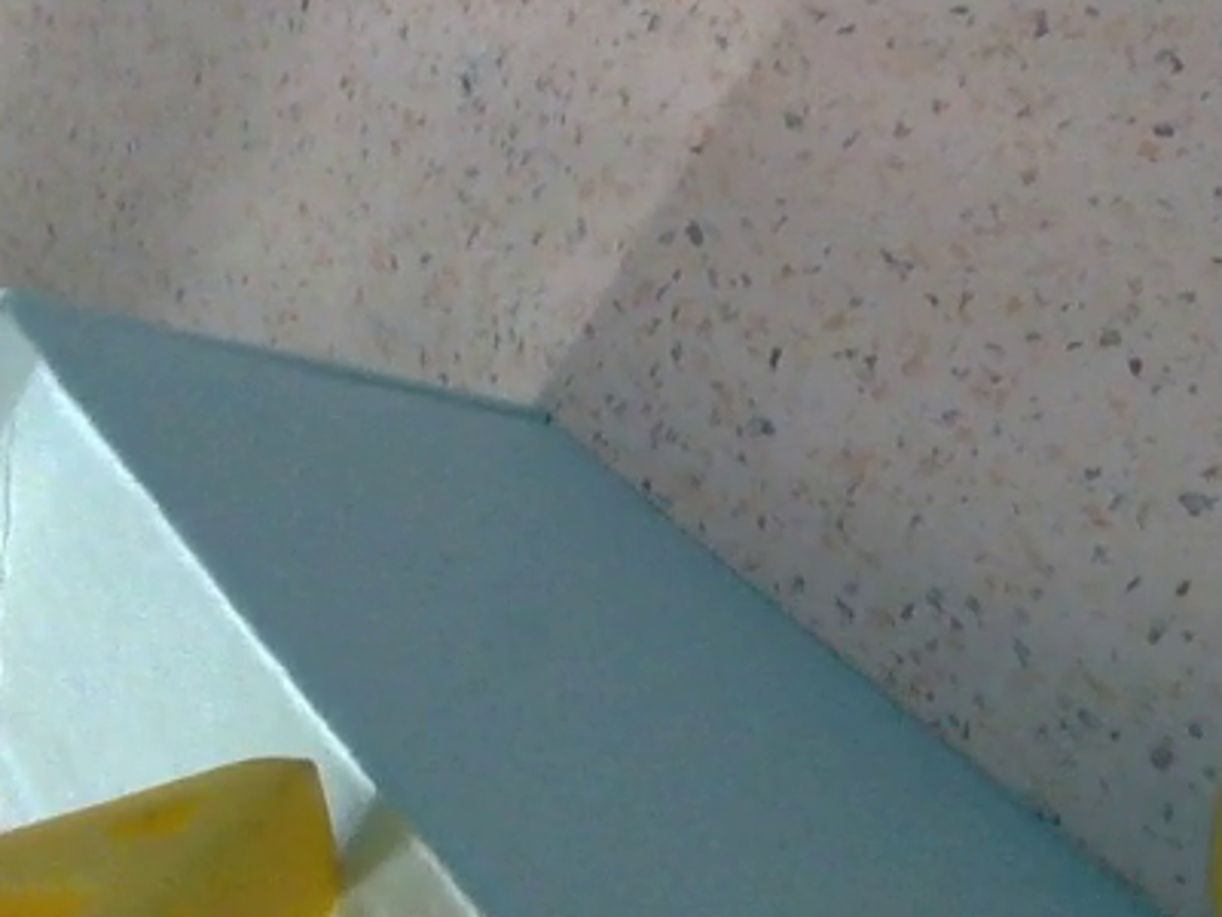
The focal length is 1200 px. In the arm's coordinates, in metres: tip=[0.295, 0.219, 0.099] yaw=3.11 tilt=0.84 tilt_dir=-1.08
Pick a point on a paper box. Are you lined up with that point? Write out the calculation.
Paper box: pixel (533, 698)
Where the gripper would land if lowered straight down: (1076, 749)
Offset right in the image ~ -0.032 m
Offset up in the image ~ 0.008 m
Image right, in the arm's axes = (cos(yaw), sin(yaw)) = (cos(3.11), sin(3.11)) = (-1.000, 0.032)
Image up, in the arm's axes = (-sin(yaw), cos(yaw)) = (-0.032, -1.000)
Move = offset right * image right + offset up * image up = -0.032 * (-1.000, 0.032) + 0.008 * (-0.032, -1.000) = (0.032, -0.009) m
New position = tip + move = (0.295, 0.219) + (0.032, -0.009) = (0.327, 0.210) m
Length of the move = sqrt(0.032**2 + (-0.009)**2) = 0.033 m
Lined up (within 0.02 m)? 0.033 >= 0.02, so no
